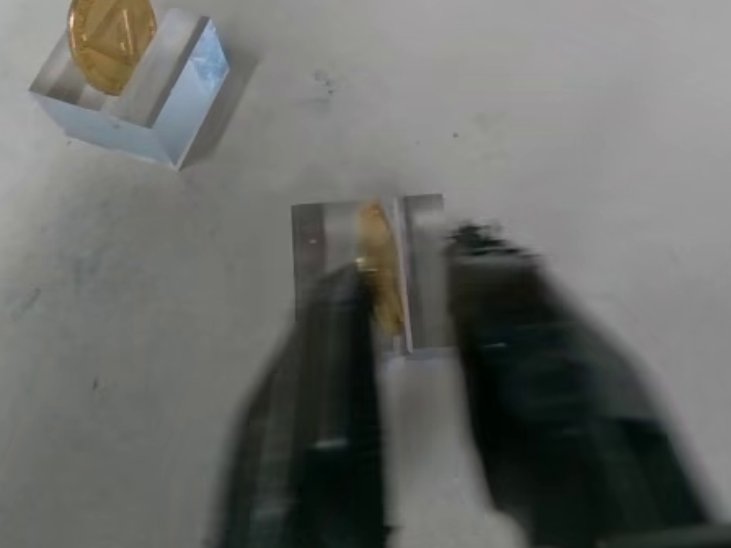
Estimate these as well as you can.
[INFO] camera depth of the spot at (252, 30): 6.0 inches
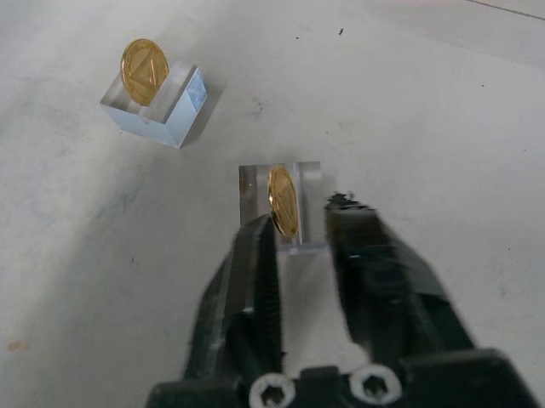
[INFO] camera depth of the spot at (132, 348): 4.4 inches
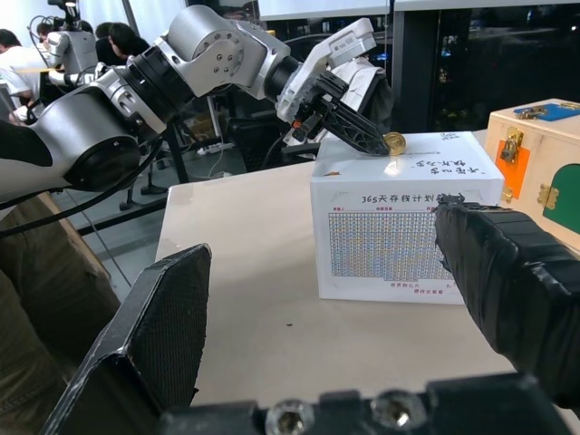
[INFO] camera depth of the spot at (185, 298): 3.2 inches
